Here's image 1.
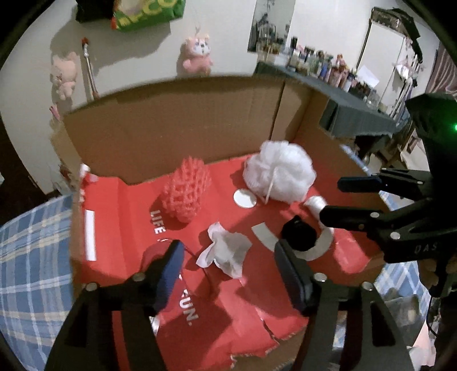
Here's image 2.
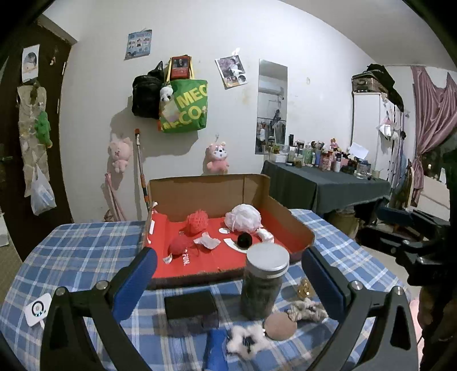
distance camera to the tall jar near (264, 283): 7.8 in
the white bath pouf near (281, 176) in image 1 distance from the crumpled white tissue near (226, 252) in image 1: 4.4 in
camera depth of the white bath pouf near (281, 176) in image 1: 8.2 in
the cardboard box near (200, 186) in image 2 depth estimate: 19.8 in
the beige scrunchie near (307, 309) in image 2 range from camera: 8.7 in
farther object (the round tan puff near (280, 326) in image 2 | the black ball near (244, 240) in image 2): the black ball
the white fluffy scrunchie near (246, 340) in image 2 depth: 7.6 in
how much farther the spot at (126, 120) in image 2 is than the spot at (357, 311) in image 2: 40.4 in
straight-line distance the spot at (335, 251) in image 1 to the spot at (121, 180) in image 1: 12.2 in
